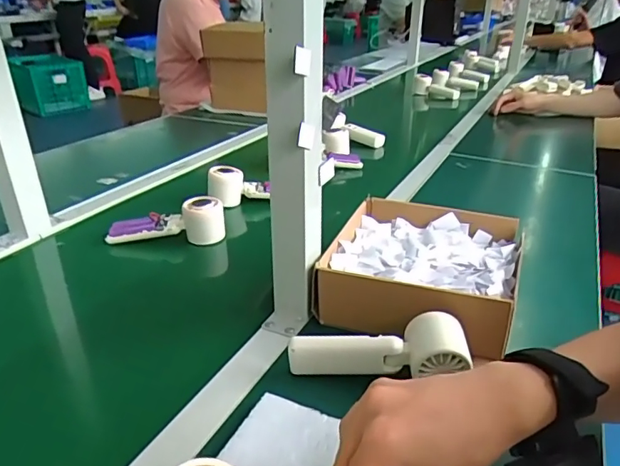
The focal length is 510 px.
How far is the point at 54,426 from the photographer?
0.708 m

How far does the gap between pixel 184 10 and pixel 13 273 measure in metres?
1.223

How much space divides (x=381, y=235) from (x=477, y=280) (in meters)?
0.142

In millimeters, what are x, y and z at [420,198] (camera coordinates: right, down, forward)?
(228, -71, 1041)

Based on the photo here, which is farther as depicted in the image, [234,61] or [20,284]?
[234,61]

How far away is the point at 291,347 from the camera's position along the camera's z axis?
1.534ft

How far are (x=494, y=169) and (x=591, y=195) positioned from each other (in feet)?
0.644

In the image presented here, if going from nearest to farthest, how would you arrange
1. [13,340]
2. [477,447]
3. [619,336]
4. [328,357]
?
[477,447], [619,336], [328,357], [13,340]

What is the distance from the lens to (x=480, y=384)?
12.20 inches

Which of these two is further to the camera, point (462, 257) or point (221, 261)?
point (221, 261)

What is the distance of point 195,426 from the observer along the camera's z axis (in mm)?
431

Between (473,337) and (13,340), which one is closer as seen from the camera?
(473,337)

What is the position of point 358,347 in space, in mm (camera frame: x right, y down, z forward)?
(45, 106, 464)

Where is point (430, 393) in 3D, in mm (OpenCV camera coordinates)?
(73, 96, 300)

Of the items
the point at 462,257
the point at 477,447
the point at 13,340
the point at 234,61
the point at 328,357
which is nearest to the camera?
the point at 477,447

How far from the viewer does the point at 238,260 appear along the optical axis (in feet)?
2.705

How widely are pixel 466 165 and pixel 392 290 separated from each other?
2.100 ft

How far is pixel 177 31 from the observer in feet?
5.563

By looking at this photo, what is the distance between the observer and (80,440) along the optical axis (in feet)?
2.401

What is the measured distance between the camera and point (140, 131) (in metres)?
1.312

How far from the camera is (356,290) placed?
520 millimetres

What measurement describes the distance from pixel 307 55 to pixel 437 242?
0.272 metres

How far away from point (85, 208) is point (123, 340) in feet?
0.726
